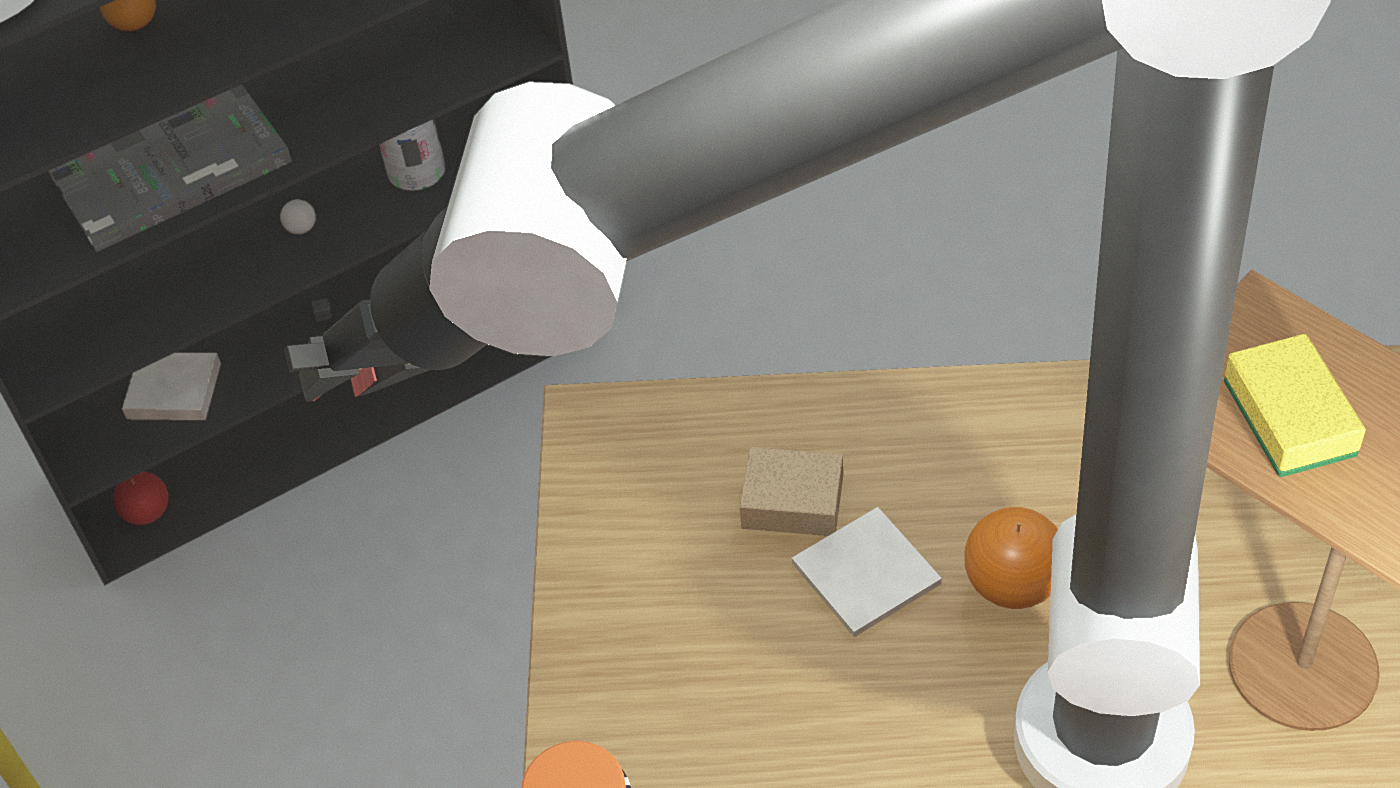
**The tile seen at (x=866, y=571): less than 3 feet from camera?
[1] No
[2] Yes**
[1] No

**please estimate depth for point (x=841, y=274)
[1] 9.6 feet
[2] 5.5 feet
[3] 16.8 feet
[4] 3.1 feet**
[1] 9.6 feet

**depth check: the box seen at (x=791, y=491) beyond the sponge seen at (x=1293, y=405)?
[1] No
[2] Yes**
[2] Yes

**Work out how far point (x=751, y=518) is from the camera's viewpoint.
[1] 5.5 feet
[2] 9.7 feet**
[1] 5.5 feet

